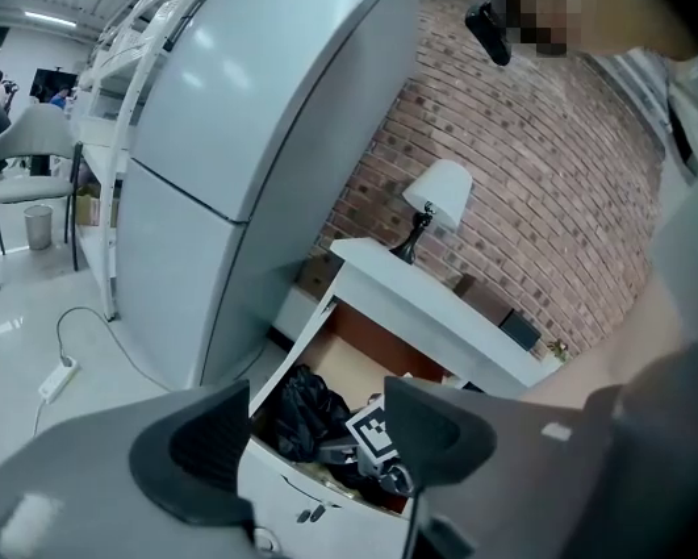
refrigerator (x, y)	x=262, y=149
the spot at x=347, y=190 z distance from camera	832 mm
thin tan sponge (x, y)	no thin tan sponge visible
